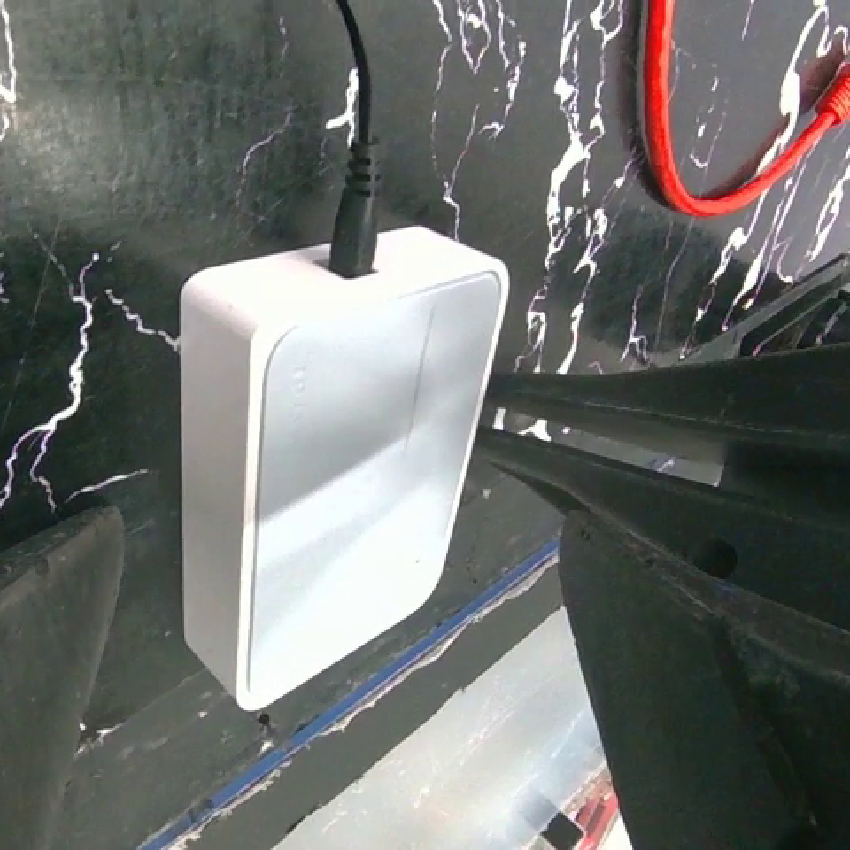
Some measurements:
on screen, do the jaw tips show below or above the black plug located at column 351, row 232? In the shot, the jaw tips are below the black plug located at column 351, row 232.
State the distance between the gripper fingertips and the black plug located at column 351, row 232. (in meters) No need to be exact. It measures 0.05 meters.
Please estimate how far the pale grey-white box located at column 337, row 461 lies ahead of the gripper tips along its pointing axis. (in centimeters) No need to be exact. Around 1 centimeter to go.
